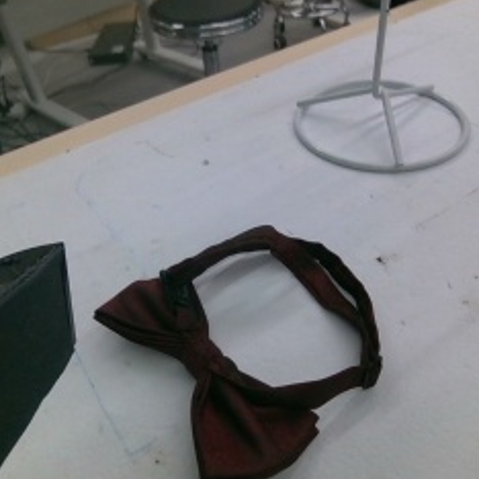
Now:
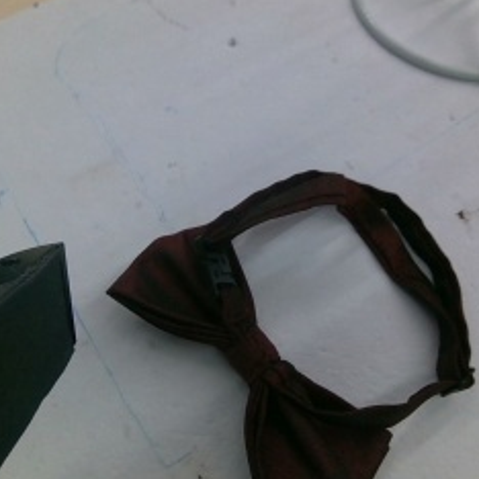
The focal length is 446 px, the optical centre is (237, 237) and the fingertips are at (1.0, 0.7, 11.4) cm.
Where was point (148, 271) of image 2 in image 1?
[126, 300]
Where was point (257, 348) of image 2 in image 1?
[203, 347]
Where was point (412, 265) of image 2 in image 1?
[338, 294]
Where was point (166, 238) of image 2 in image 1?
[142, 281]
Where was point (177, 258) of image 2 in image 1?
[149, 293]
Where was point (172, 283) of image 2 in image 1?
[143, 307]
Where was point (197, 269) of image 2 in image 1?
[163, 299]
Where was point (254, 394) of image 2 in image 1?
[200, 381]
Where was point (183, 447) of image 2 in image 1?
[145, 438]
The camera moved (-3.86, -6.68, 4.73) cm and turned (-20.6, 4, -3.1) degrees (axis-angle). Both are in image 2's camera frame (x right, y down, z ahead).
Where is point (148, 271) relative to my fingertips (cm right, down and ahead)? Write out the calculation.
Same point in image 1: (126, 300)
Lens distortion: small
With the camera's turn undone = (126, 300) rotated by (20.6, -4, 3.1) degrees = (91, 130)
Disparity in y = 130 − 271 = -141 px
Pixels from centre = 130 − 237 = -107 px
Depth = (focal length × move down − pixels from centre × move ahead) / disparity = (446 × (-6.68) − (-107) × 4.73) / (-141) = (-2979.28 − (-506.11)) / (-141) = -2473.17 / (-141) = 17.5 cm
Right of the camera = (x − centre x) × depth / focal length = (148 − 237) × 17.5 / 446 = -3.5 cm
Down from the camera = (y − centre y) × depth / focal length = (271 − 237) × 17.5 / 446 = 1.3 cm
From the fingertips = (right, down, depth) − fingertips = (-3.5, 1.3, 17.5) − (1.0, 0.7, 11.4) = (-4.5, 0.6, 6.1) cm
Between the fingers? no
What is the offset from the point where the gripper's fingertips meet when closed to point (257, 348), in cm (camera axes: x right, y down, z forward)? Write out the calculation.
Same point in image 1: (203, 347)
Lens distortion: small
With the camera's turn undone = (203, 347) rotated by (20.6, -4, 3.1) degrees = (171, 182)
Disparity in y = 182 − 348 = -166 px
Pixels from centre = 182 − 237 = -55 px
Depth = (focal length × move down − pixels from centre × move ahead) / disparity = (446 × (-6.68) − (-55) × 4.73) / (-166) = (-2979.28 − (-260.15)) / (-166) = -2719.13 / (-166) = 16.4 cm
Right of the camera = (x − centre x) × depth / focal length = (257 − 237) × 16.4 / 446 = 0.7 cm
Down from the camera = (y − centre y) × depth / focal length = (348 − 237) × 16.4 / 446 = 4.1 cm
From the fingertips = (right, down, depth) − fingertips = (0.7, 4.1, 16.4) − (1.0, 0.7, 11.4) = (-0.3, 3.4, 5.0) cm
Between the fingers? no
